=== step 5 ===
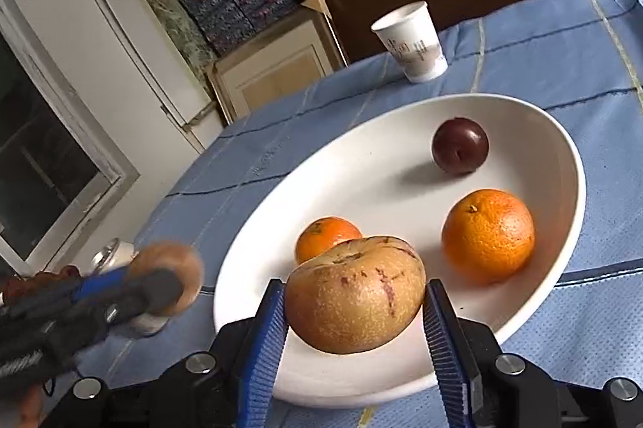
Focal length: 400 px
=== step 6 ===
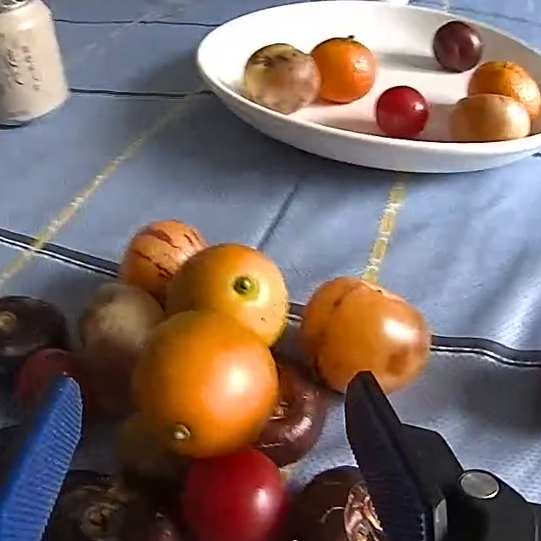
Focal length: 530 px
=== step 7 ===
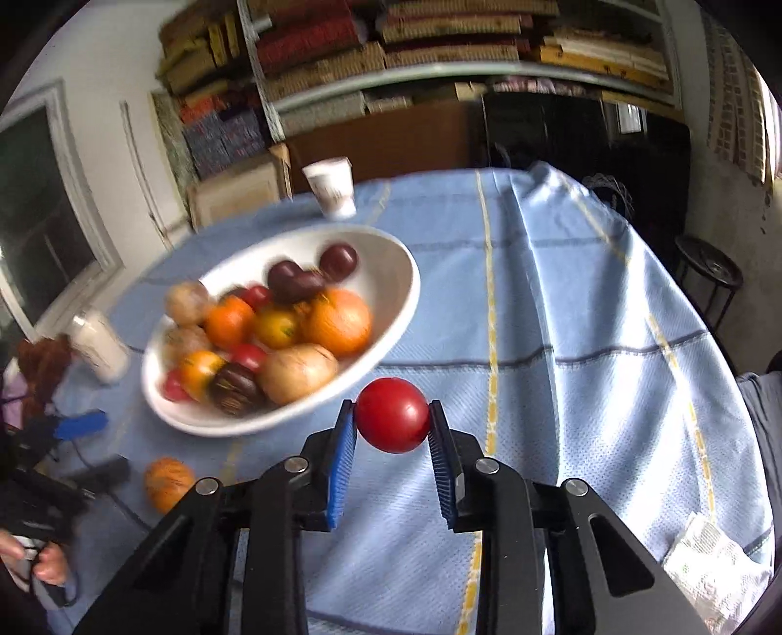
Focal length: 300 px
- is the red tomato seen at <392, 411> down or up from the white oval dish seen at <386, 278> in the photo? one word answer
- down
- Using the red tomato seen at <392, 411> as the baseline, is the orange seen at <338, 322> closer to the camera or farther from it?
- farther
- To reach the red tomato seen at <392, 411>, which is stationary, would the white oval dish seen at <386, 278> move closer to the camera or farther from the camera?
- closer
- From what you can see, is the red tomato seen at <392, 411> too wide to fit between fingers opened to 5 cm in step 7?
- no
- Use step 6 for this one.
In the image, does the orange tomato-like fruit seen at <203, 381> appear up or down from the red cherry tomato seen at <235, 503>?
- up
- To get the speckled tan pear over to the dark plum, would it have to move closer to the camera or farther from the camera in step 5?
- farther
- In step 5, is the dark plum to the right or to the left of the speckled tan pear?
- right
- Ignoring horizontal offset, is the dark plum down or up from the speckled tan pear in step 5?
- up
